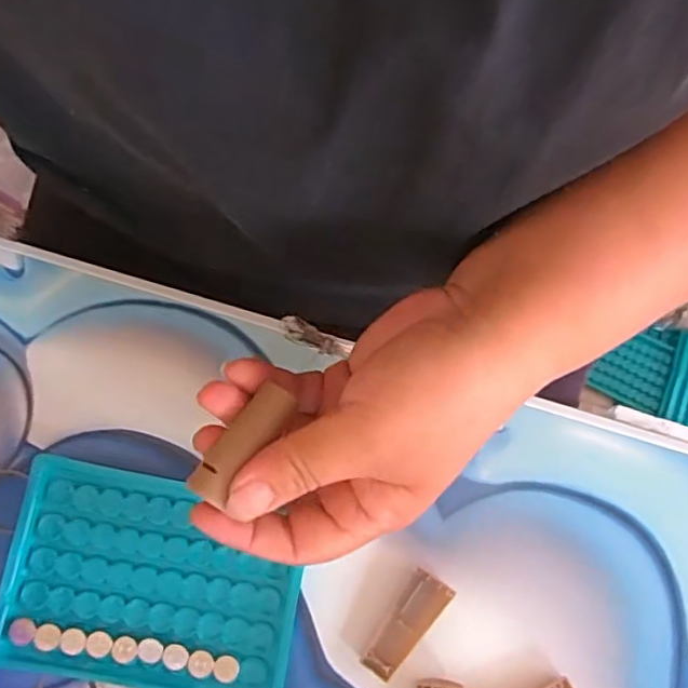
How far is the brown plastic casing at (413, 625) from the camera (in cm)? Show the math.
Endpoints: (439, 579), (370, 671)
Actual size ~ 5.1 cm
Size in pixels = sqrt((439 - 370)**2 + (671 - 579)**2) = 115 px
Focal length ~ 650 px
Depth = focal length * actual size / size in pixels = 650 * 5.1 / 115 = 28.8 cm
